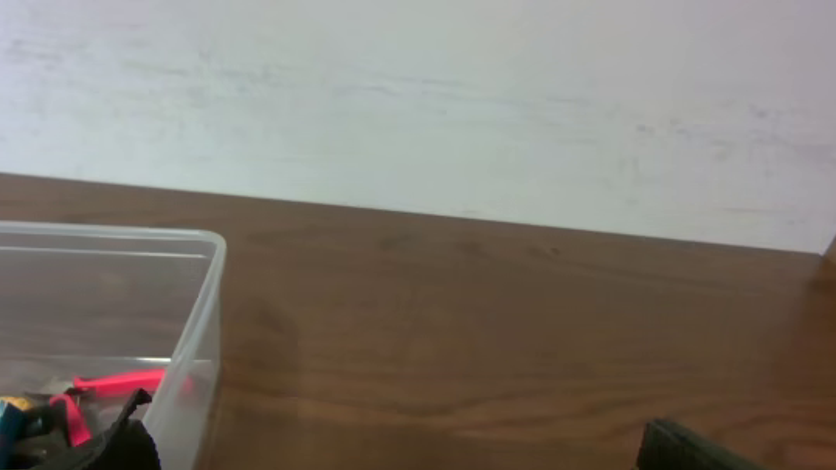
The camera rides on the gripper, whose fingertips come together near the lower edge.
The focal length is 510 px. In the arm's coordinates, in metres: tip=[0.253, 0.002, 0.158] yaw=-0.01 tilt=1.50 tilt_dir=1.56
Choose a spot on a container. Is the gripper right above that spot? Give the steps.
Container: at (44, 303)
Spot straight below the gripper: below the picture
Error right in the picture ≈ -0.230 m
Error up in the picture ≈ 0.218 m
Picture right, in the arm's axes = (cos(yaw), sin(yaw)) = (cos(-0.01), sin(-0.01)) = (1.000, -0.010)
Picture up, in the arm's axes = (-sin(yaw), cos(yaw)) = (0.010, 1.000)
Move = error right × picture right + error up × picture up = -0.230 × (1.000, -0.010) + 0.218 × (0.010, 1.000) = (-0.228, 0.220) m
New position = tip + move = (0.253, 0.002) + (-0.228, 0.220) = (0.025, 0.222) m
Length of the move = √((-0.228)² + 0.220²) = 0.317 m
Lined up (within 0.02 m)? 0.317 ≥ 0.02, so no
